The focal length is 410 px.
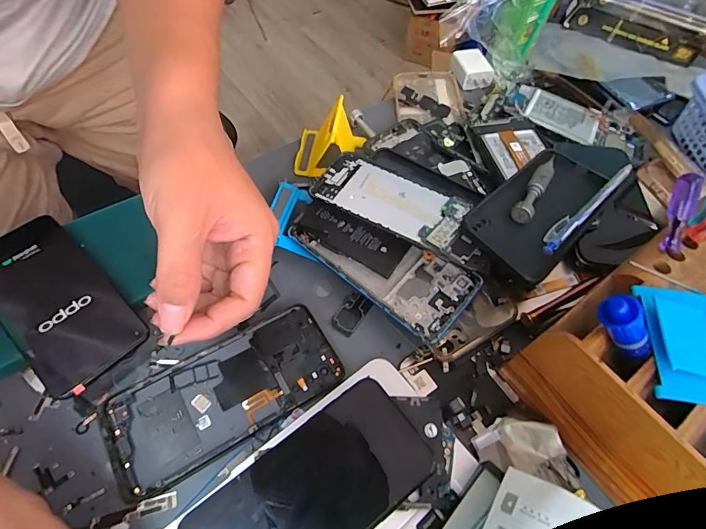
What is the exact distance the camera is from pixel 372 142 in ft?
1.497

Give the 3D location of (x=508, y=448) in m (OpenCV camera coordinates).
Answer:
(0.114, 0.135, 0.299)

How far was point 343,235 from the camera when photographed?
361 mm

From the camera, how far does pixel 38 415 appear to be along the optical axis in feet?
0.964

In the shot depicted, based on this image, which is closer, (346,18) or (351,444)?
(351,444)

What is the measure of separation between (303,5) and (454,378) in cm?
214.7

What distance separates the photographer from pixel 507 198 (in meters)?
0.368

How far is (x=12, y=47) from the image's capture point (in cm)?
34.8

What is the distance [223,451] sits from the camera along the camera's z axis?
0.938 ft

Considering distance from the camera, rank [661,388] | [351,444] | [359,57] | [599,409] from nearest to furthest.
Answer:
[661,388], [599,409], [351,444], [359,57]

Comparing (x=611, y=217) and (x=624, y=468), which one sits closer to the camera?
(x=624, y=468)

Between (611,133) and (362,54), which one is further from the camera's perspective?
(362,54)

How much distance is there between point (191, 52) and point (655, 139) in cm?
45.9

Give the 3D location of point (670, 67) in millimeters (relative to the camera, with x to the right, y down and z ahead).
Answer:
(431, -267, 550)

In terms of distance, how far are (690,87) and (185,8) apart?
21.66 inches

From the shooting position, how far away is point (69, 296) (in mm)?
470

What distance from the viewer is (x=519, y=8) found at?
47.3 cm

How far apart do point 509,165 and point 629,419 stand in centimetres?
25.4

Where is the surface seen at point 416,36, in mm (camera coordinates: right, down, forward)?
(266, -949, 1688)

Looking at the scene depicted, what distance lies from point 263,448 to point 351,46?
2001 millimetres

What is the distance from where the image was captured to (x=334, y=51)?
186.8cm

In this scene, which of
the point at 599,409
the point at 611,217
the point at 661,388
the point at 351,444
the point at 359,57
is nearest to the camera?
the point at 661,388

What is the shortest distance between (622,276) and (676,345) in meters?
0.063
